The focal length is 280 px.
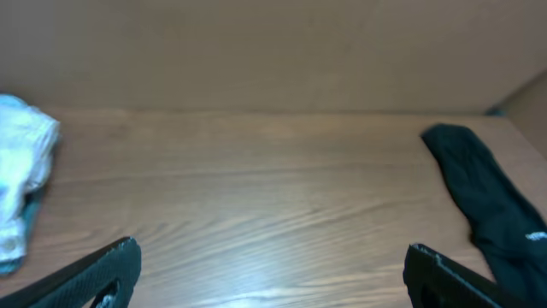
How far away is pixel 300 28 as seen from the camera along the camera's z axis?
474 millimetres

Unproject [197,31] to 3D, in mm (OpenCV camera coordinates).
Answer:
(-122, -196, 439)

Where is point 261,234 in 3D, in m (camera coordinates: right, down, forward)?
(-0.021, 0.133, 0.462)

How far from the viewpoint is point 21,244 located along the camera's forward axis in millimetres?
339

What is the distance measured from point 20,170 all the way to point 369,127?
0.666 m

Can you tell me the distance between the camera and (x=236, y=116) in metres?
0.609

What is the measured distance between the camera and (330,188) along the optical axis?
0.554 meters

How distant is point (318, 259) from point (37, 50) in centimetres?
54.4

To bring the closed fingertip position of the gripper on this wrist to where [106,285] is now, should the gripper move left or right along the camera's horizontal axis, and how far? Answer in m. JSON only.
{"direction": "left", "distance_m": 0.046}

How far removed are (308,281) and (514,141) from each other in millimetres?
813

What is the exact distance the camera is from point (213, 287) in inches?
15.62

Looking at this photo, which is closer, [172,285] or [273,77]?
[172,285]

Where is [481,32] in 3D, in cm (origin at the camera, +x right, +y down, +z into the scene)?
(43.0, -25.4, 57.0)

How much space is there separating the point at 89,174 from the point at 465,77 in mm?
853

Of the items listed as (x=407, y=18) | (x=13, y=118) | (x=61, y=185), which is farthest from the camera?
(x=407, y=18)

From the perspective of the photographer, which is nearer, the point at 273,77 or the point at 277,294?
the point at 277,294

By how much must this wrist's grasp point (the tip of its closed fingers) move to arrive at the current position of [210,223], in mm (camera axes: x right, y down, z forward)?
(-103, 79, 357)

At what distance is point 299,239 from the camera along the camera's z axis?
0.474 meters

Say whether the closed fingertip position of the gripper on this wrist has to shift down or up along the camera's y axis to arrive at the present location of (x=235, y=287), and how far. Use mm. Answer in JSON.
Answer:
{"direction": "down", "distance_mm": 159}

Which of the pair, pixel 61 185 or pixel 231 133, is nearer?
pixel 61 185

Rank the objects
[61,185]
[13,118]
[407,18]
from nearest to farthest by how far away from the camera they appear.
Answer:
[13,118] < [61,185] < [407,18]

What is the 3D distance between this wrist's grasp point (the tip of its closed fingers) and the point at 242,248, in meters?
0.368

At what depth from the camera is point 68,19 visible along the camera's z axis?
0.384 metres

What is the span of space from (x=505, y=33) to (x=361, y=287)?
609 mm

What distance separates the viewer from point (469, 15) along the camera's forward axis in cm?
52.7

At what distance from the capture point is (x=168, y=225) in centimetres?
43.4

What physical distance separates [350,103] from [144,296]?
57.6 centimetres
